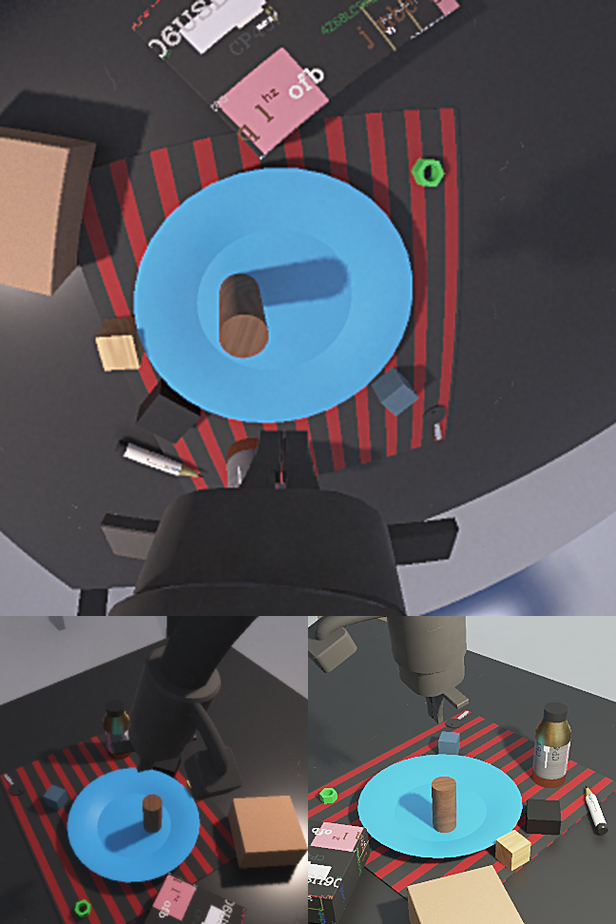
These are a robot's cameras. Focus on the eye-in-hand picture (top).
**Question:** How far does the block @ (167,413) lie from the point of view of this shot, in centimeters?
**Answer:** roughly 29.8 cm

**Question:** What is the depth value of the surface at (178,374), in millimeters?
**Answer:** roughly 291 mm

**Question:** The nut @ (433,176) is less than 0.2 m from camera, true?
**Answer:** no

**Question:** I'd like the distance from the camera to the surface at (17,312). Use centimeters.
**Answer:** roughly 26.0 cm

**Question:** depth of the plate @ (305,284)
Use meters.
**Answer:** roughly 0.293 m

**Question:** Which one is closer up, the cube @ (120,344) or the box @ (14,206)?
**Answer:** the box

